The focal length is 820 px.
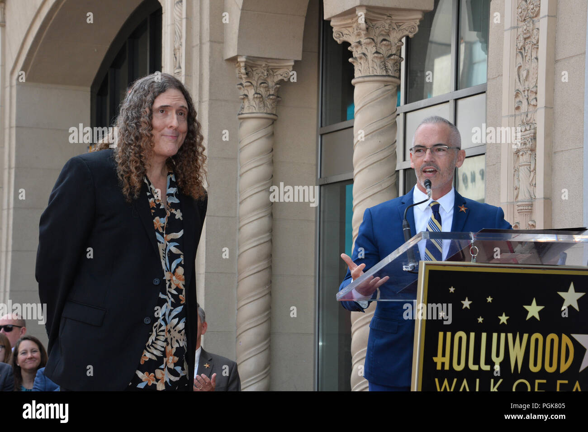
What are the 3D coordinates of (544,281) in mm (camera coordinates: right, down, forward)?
(760, 199, 2477)

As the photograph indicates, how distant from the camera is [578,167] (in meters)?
5.80

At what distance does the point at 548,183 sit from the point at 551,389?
3859 mm

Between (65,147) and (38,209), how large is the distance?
1425 millimetres

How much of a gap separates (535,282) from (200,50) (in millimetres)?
8511

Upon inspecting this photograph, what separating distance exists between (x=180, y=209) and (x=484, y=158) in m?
5.69

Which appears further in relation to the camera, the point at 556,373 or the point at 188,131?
the point at 188,131

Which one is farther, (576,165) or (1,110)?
(1,110)

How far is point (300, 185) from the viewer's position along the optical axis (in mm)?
11078

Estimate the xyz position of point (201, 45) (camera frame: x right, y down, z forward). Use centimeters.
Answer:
(-118, -218, 1046)

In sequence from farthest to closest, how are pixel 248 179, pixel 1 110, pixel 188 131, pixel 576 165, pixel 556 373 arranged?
pixel 1 110 > pixel 248 179 > pixel 576 165 > pixel 188 131 > pixel 556 373

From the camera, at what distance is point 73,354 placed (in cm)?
272

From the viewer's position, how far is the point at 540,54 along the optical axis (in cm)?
610

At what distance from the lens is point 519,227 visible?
6.26m

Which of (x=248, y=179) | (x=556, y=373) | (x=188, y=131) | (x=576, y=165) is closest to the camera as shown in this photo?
(x=556, y=373)

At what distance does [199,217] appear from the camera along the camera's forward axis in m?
3.18

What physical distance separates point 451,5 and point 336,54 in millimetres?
2319

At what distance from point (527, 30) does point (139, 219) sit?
4380 millimetres

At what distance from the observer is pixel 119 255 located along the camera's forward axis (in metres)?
2.81

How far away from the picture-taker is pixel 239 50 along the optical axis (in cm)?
1002

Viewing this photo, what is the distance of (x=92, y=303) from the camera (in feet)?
9.00

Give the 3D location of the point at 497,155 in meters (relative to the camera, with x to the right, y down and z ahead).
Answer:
(1.71, -0.51, 6.84)

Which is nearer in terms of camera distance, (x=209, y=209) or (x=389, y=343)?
(x=389, y=343)
